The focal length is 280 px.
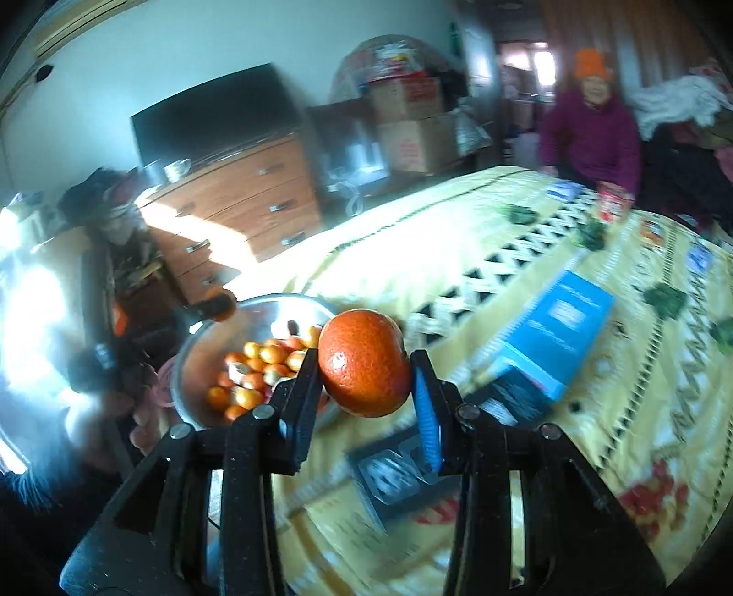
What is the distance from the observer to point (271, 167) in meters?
1.12

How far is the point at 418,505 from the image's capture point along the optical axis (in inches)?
6.18

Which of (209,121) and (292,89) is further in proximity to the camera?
(292,89)

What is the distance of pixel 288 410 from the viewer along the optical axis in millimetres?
80

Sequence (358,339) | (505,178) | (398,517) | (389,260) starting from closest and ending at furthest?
(358,339), (398,517), (389,260), (505,178)

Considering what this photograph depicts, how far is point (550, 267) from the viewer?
0.52m

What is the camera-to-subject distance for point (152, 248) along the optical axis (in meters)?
1.01

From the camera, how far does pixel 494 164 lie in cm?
216.9

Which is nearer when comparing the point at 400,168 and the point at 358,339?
the point at 358,339

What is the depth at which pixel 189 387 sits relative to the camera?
35.1 cm

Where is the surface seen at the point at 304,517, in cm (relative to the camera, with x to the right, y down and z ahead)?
(-6.4, 25.5, 24.0)

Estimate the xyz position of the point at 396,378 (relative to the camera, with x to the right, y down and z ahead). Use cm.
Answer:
(1.3, 3.2, 10.3)

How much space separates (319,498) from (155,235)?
46.44 inches

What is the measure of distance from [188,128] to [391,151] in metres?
1.19

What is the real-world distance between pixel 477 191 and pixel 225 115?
1229 millimetres

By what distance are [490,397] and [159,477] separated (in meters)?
0.25

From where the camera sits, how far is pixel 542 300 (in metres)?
0.27

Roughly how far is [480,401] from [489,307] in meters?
0.29

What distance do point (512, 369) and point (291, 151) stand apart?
1.23m

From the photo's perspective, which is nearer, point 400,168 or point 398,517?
point 398,517

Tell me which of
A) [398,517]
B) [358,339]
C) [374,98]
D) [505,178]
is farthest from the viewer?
[374,98]

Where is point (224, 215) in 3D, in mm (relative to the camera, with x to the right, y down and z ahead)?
(-599, -336, 1096)

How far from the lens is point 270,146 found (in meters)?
1.07
